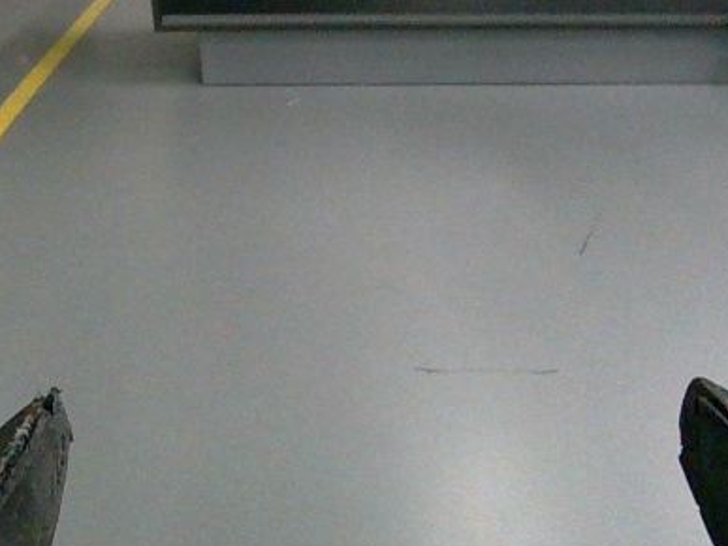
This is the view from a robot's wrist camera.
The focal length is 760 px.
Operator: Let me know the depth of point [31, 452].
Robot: 8.6 centimetres
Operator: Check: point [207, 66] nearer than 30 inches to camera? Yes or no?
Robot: No
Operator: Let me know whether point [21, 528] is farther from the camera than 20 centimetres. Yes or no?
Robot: No
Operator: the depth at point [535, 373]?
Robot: 94.9 centimetres
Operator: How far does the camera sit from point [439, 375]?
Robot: 93.7 centimetres
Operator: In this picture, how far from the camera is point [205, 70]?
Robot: 165.1 centimetres
